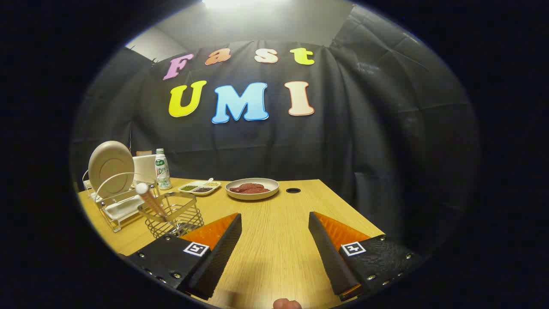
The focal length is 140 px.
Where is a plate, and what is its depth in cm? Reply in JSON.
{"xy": [269, 183], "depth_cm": 54.8}
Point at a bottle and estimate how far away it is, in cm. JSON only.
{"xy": [161, 162], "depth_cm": 43.1}
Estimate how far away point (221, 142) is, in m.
0.78
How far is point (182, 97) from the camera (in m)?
0.72
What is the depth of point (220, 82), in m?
0.76
